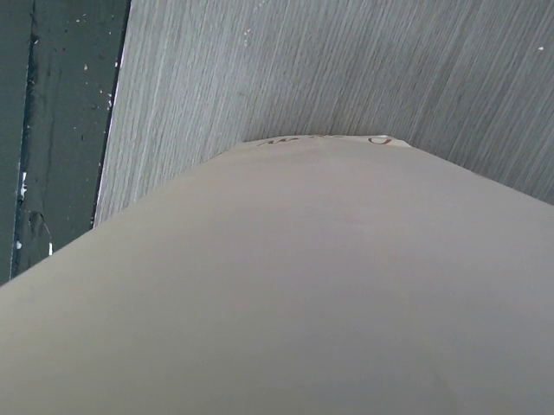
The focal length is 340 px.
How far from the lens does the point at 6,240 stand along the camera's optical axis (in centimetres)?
29.0

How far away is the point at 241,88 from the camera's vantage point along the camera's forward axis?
25.2cm

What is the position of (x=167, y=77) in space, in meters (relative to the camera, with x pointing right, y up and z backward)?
(-0.082, 0.096, -0.250)

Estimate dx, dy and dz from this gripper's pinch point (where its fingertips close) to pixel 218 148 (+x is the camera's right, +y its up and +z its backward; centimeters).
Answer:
(-4.4, 6.4, -11.7)

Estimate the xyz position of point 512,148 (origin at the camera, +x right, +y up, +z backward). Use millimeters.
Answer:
(184, 46, -264)

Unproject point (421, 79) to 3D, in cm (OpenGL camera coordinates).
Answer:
(10.6, 9.4, -24.8)

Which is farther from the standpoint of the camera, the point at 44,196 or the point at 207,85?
the point at 44,196

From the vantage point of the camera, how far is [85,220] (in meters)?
0.284

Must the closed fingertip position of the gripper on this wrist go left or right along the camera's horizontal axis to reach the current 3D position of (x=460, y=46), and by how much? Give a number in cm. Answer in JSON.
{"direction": "right", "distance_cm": 13.4}

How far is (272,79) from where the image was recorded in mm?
250

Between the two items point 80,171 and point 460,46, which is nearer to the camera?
point 460,46

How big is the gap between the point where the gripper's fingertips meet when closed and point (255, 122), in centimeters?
13.9

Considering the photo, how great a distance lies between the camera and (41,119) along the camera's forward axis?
0.258 meters

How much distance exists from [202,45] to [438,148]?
19.5cm

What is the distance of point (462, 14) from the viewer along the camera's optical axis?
234 mm

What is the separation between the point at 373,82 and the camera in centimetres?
24.9

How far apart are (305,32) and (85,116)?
177mm

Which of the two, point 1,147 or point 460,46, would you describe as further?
point 1,147

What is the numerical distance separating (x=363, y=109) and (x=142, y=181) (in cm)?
18.4

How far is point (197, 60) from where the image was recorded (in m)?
0.246

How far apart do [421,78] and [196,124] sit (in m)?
0.172

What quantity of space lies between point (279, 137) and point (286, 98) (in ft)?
0.094

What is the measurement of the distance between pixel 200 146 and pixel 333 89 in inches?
4.36

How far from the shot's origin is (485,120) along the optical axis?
0.843 feet
